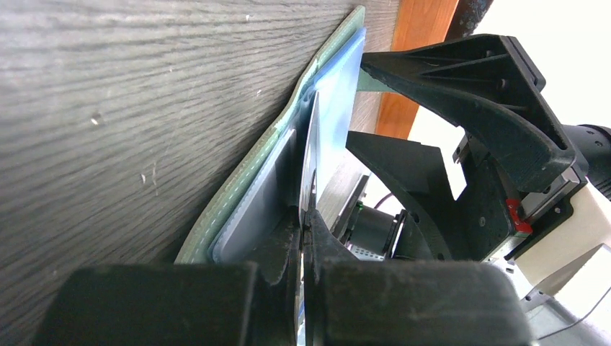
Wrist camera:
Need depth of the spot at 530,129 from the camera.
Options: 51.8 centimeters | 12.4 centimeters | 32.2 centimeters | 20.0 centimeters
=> 12.4 centimeters
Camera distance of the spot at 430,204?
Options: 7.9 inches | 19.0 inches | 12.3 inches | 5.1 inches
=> 7.9 inches
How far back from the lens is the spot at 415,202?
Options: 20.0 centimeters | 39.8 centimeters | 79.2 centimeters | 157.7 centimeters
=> 20.0 centimeters
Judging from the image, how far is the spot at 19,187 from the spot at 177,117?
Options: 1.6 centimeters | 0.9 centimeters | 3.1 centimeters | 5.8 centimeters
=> 3.1 centimeters
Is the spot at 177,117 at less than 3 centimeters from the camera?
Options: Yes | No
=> No
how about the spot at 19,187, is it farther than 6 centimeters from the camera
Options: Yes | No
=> No
